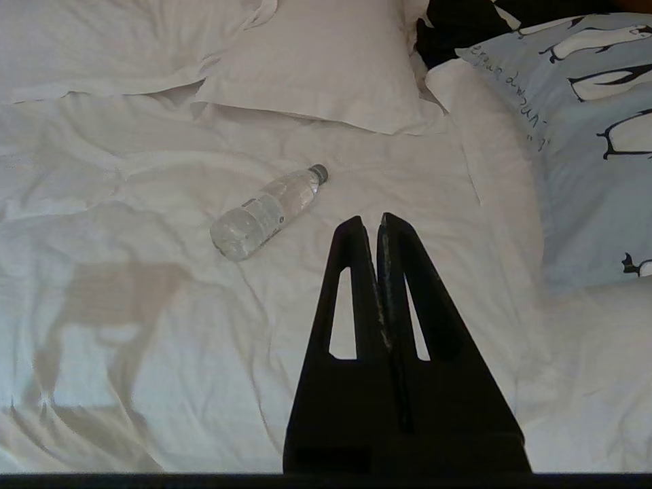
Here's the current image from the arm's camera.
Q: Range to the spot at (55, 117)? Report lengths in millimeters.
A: approximately 880 millimeters
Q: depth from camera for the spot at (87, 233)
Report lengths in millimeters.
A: approximately 636 millimeters
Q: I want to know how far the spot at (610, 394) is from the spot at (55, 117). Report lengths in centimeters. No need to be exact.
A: approximately 101 centimeters
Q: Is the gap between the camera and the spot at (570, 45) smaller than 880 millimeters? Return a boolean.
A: true
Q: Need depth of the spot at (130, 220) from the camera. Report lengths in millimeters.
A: approximately 654 millimeters
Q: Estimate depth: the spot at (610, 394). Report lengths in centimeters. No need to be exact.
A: approximately 40 centimeters
